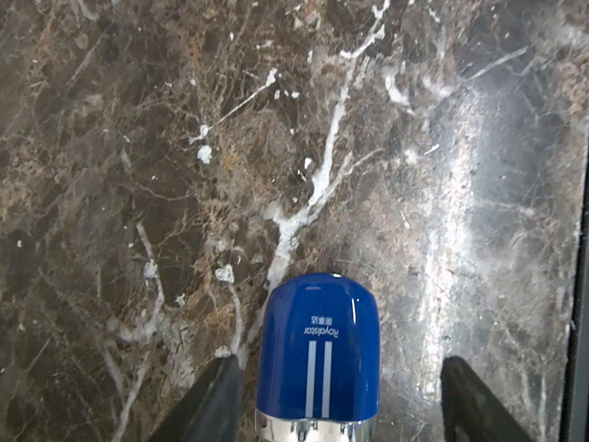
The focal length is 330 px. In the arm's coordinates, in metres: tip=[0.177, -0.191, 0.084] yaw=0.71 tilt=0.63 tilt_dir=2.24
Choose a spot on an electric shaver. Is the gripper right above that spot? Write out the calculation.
Electric shaver: at (319, 361)
Going straight down, the gripper lands at: (336, 328)
Gap right in the picture ≈ -0.008 m
Gap up in the picture ≈ -0.012 m
Picture right, in the arm's axes = (cos(yaw), sin(yaw)) = (cos(0.71), sin(0.71)) = (0.758, 0.652)
Picture up, in the arm's axes = (-sin(yaw), cos(yaw)) = (-0.652, 0.758)
Move = gap right × picture right + gap up × picture up = -0.008 × (0.758, 0.652) + (-0.012) × (-0.652, 0.758) = (0.002, -0.014) m
New position = tip + move = (0.177, -0.191) + (0.002, -0.014) = (0.179, -0.205) m
Length of the move = √(0.002² + (-0.014)²) = 0.014 m
Lined up (within 0.02 m)? 0.014 < 0.02, so yes
